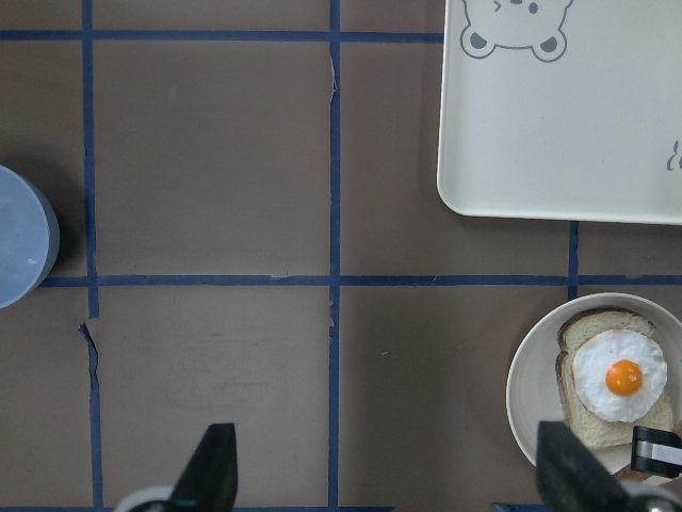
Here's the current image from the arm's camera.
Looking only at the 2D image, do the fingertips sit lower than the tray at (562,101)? yes
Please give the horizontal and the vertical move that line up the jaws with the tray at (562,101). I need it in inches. 7.8 inches to the right; 6.8 inches up
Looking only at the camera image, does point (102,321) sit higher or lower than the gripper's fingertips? higher
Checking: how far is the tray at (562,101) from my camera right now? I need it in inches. 19.1 inches
